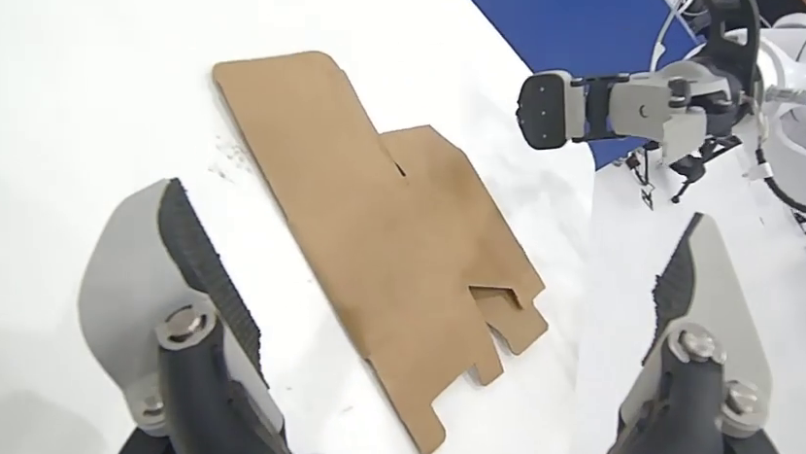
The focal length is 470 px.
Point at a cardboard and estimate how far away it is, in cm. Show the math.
Pixel: (415, 259)
Opposite edges: (291, 55), (490, 382)
Apparent size = √((490 - 291)² + (382 - 55)²) = 383 px
Real size ≈ 23.9 cm
Distance from the camera = focal length · real size / apparent size = 470 · 23.9 / 383 = 29.3 cm
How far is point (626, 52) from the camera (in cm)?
106.1
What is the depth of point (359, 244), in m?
0.262
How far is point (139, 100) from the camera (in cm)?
21.6
